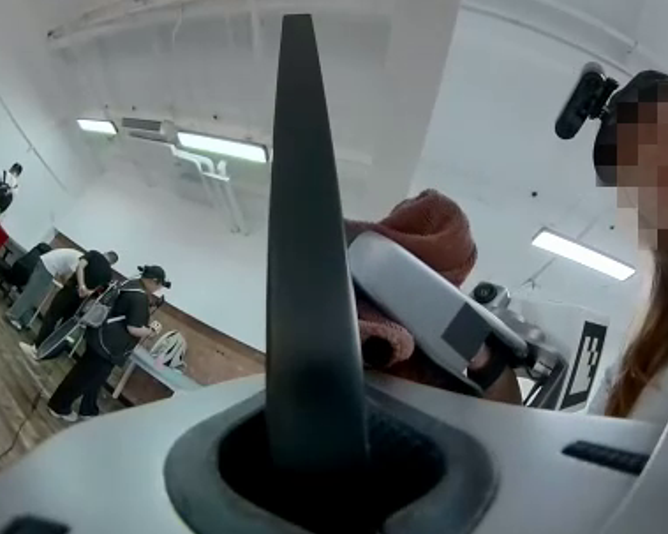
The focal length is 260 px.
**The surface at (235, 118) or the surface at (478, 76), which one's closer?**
surface at (478, 76)

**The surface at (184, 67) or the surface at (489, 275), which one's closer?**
surface at (184, 67)

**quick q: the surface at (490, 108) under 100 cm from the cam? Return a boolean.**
false

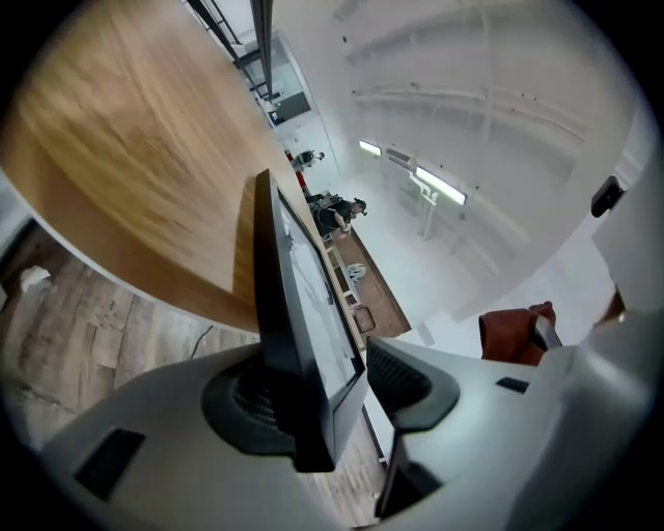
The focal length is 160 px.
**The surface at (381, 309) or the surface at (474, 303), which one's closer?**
surface at (474, 303)

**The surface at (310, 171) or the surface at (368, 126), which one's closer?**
surface at (368, 126)

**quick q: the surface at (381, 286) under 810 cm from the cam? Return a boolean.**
true

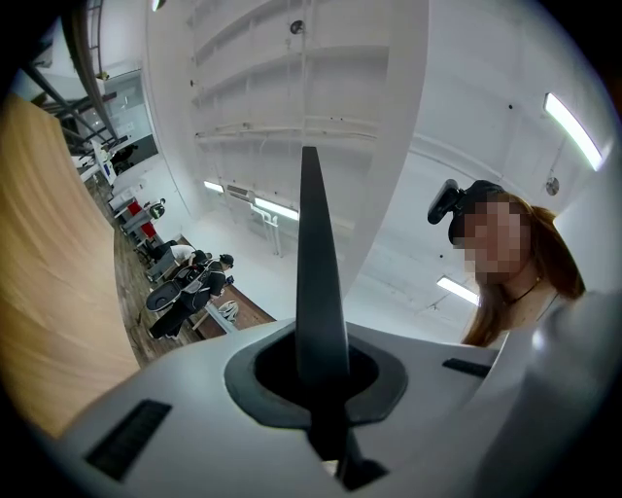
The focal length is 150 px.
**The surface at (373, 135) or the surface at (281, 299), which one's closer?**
surface at (373, 135)

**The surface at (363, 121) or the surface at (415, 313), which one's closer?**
surface at (363, 121)

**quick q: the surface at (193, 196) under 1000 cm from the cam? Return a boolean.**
true

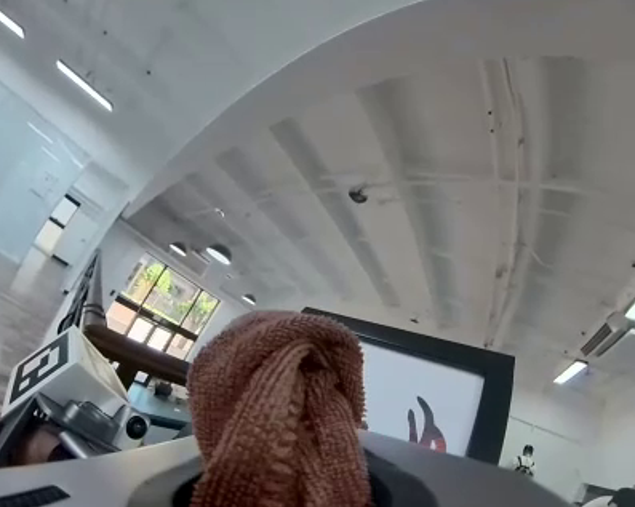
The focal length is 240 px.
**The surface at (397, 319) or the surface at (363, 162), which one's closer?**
surface at (363, 162)

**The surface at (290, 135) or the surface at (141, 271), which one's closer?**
surface at (290, 135)

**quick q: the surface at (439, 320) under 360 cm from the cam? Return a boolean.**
false

